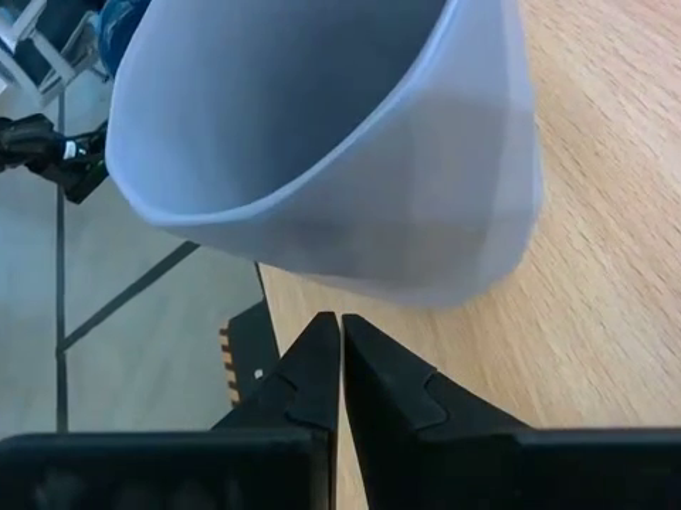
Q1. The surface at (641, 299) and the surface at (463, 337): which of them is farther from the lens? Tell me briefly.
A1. Probably the surface at (463, 337).

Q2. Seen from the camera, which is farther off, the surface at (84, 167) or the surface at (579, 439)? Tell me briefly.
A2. The surface at (84, 167) is the more distant one.

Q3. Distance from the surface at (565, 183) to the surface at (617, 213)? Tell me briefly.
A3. Approximately 1.7 cm.

